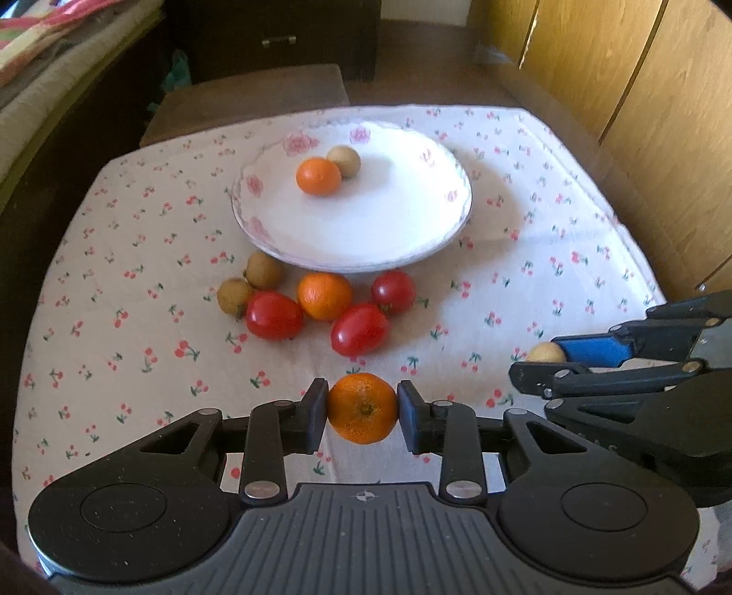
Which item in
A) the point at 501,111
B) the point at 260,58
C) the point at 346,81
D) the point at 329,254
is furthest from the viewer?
the point at 346,81

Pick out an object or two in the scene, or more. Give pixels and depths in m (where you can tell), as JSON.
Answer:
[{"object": "white floral-rimmed plate", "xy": [412, 243]}, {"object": "cherry-print tablecloth", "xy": [526, 275], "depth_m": 0.246}, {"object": "pale tan fruit", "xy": [344, 161], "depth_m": 0.268}]

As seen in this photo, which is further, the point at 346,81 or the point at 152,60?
the point at 346,81

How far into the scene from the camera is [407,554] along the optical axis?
0.044 metres

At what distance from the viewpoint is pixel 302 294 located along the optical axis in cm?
20.4

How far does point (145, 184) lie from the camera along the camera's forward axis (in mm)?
291

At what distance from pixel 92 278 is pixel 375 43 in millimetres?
934

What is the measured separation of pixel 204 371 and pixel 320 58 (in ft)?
3.077

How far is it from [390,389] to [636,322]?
131 millimetres

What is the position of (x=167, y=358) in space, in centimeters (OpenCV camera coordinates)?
(-13.2, 3.2, 20.0)

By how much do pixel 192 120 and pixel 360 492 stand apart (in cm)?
45.6

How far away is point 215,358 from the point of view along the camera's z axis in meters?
0.204

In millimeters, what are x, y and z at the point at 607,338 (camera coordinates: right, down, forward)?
(126, 15, 145)

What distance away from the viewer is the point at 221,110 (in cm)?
35.7

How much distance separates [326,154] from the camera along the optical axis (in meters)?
0.294

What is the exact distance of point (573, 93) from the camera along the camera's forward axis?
64.1 cm

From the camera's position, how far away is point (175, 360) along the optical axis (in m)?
0.200

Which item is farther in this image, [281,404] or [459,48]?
[459,48]
